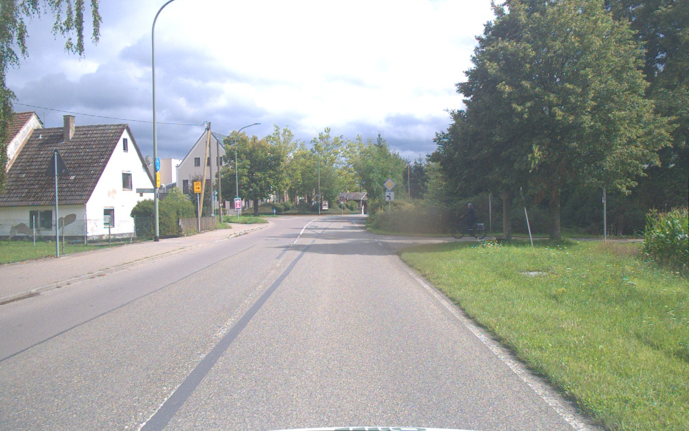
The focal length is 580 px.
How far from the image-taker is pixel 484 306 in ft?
29.0

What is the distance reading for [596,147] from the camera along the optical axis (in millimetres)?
20112

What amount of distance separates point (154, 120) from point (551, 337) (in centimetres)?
2235

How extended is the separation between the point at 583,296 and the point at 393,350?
437 centimetres

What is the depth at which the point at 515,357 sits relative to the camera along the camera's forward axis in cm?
619

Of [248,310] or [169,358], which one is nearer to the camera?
[169,358]

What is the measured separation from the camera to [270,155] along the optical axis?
78.8 meters

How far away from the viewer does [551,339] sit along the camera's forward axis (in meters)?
6.50

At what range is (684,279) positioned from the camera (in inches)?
490

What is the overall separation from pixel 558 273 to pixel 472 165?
1150cm

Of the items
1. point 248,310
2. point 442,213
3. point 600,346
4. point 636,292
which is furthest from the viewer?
point 442,213

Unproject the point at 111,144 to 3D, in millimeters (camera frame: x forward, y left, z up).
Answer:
(38846, 15993, 4333)

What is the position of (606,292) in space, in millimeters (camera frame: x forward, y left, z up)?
(9736, -4311, -1297)

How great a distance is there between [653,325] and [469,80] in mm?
17401

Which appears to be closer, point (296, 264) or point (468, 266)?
point (468, 266)

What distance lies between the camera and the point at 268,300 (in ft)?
32.7

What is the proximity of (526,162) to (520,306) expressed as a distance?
454 inches

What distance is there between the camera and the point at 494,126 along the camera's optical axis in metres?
21.3

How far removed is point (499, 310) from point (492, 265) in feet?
20.8

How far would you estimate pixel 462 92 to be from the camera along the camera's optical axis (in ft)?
75.2

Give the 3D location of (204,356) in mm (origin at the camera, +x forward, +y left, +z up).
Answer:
(6146, 1545, -1462)

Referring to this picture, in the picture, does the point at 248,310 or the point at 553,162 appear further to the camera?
the point at 553,162

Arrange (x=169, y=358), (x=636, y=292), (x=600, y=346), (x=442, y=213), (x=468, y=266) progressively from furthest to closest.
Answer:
1. (x=442, y=213)
2. (x=468, y=266)
3. (x=636, y=292)
4. (x=600, y=346)
5. (x=169, y=358)
